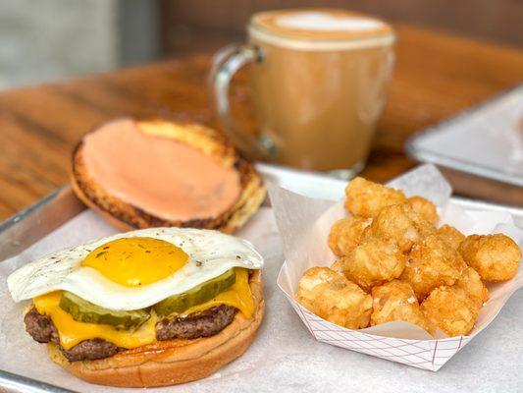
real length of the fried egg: 11.5 cm
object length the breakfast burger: 10.7 cm
